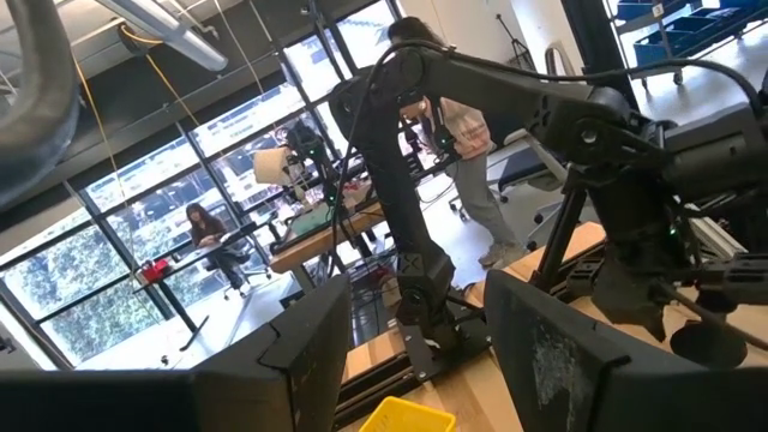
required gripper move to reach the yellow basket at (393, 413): 0.003 metres left, 0.330 metres down and 0.268 metres forward.
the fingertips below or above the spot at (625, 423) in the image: Above.
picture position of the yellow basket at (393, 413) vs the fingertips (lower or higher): Lower.
